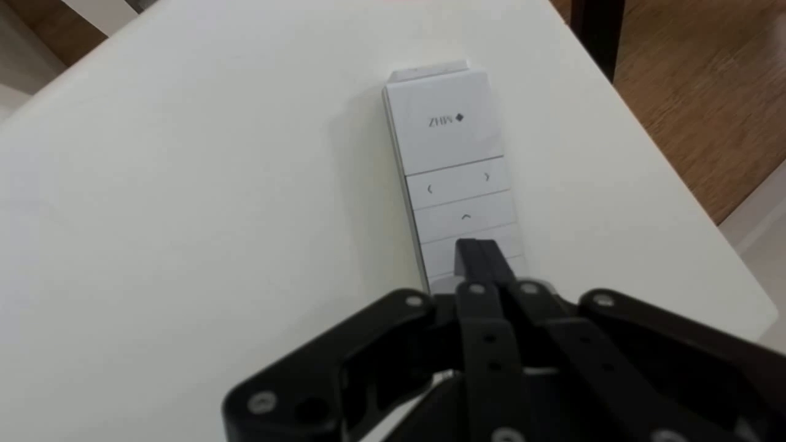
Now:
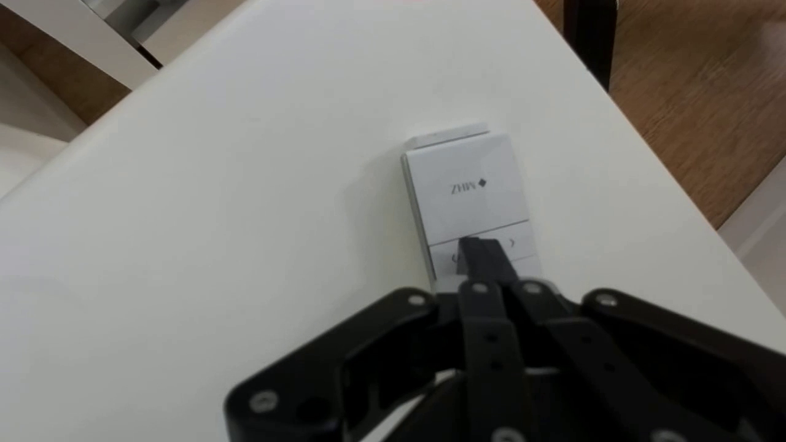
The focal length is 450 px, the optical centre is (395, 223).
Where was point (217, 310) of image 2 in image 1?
[201, 232]
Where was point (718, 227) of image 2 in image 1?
[720, 222]
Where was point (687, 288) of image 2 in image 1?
[661, 236]
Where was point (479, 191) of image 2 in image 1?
[455, 126]
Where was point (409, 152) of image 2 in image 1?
[389, 85]
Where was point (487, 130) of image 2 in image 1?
[467, 67]
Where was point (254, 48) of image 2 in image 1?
out of view
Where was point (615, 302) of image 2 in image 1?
on the gripper
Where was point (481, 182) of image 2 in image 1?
[458, 116]
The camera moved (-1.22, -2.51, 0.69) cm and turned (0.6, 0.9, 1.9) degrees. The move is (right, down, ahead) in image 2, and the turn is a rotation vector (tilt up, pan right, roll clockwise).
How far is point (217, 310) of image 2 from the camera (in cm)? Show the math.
Same point in image 1: (201, 232)
Lens distortion: small
With the camera's turn undone = (201, 232) rotated by (-0.6, -0.9, -1.9) degrees = (193, 243)
Disparity in y = 243 - 310 = -67 px
Pixels from centre = 243 - 223 = 20 px
Depth = (focal length * move down - pixels from centre * move ahead) / disparity = (450 * (-2.51) - 20 * 0.69) / (-67) = (-1129.5 - 13.8) / (-67) = -1143.3 / (-67) = 17.1 cm
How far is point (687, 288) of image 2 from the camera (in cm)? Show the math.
Same point in image 1: (661, 236)
Lens distortion: small
With the camera's turn undone = (661, 236) rotated by (-0.6, -0.9, -1.9) degrees = (652, 232)
Disparity in y = 232 - 288 = -56 px
Pixels from centre = 232 - 223 = 9 px
Depth = (focal length * move down - pixels from centre * move ahead) / disparity = (450 * (-2.51) - 9 * 0.69) / (-56) = (-1129.5 - 6.21) / (-56) = -1135.71 / (-56) = 20.3 cm
